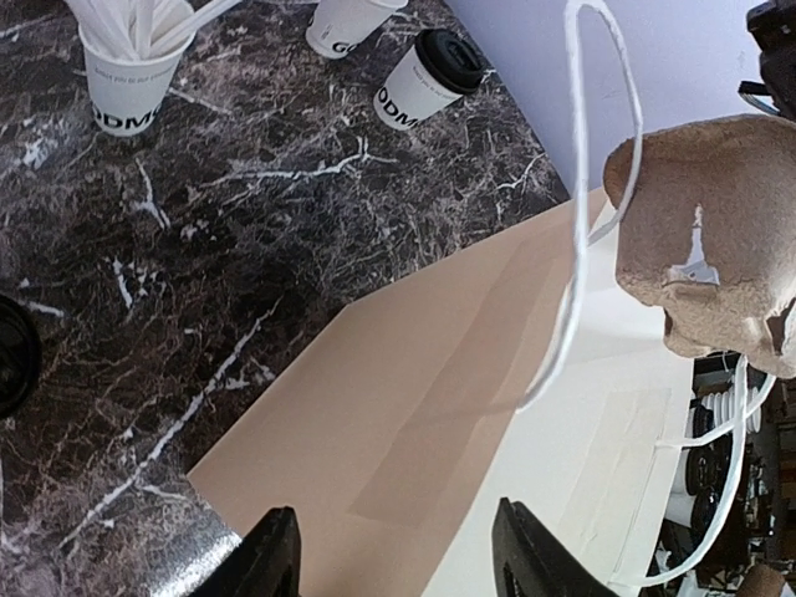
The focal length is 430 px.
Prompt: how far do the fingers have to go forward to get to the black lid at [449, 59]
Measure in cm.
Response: ~39 centimeters

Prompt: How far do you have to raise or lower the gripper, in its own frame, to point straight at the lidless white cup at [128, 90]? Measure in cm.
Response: 13 centimeters up

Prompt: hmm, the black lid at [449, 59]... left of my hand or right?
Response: right

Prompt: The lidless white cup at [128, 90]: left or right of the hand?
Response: left

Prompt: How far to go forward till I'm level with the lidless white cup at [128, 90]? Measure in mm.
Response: ~220 millimeters

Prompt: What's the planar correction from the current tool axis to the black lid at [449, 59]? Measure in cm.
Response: 6 centimeters right; 16 centimeters up

